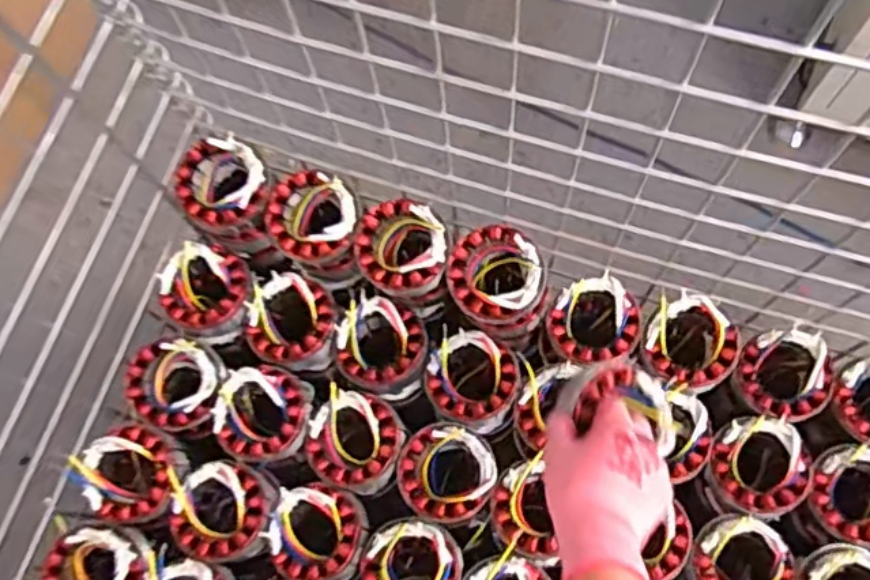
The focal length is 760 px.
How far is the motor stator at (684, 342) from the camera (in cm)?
72.2
